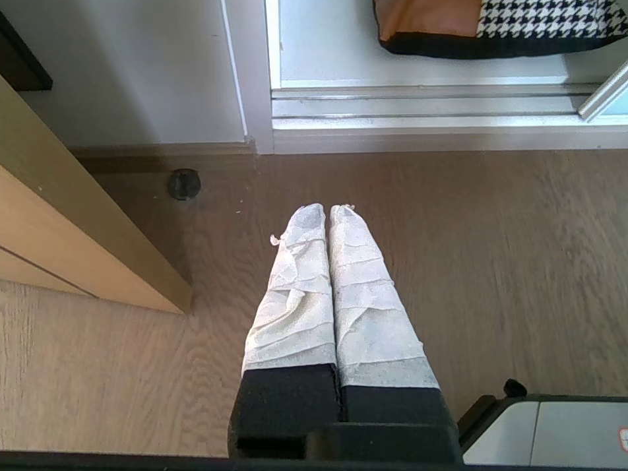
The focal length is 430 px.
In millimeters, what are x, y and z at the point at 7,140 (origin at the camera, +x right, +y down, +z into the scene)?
(-183, -57, 241)

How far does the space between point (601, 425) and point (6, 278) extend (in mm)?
815

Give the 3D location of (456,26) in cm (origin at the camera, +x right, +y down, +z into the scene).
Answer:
(24.2, -35.9, 75.6)

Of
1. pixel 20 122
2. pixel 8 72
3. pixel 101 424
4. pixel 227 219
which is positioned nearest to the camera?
pixel 20 122

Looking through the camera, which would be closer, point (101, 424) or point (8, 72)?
point (8, 72)

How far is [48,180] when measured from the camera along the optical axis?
0.28 meters

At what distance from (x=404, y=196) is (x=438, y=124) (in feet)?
0.47

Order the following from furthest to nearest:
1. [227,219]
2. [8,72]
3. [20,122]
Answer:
[227,219] → [8,72] → [20,122]

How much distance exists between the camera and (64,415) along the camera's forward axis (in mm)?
643

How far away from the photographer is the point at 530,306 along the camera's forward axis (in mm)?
758

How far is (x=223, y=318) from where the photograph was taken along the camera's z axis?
718mm

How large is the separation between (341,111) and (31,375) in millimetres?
697

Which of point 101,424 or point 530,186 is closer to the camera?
point 101,424

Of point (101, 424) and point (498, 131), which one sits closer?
point (101, 424)

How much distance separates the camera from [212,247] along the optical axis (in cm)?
76.2

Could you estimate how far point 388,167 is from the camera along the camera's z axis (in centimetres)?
84.0

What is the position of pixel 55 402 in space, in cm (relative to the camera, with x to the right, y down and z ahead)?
(-41.5, 26.7, 65.0)

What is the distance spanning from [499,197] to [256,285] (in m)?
0.48

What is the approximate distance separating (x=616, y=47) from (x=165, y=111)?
841 millimetres

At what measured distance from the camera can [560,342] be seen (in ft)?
2.42

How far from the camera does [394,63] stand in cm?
83.5

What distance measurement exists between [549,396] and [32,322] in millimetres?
756

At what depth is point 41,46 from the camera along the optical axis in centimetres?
51.5
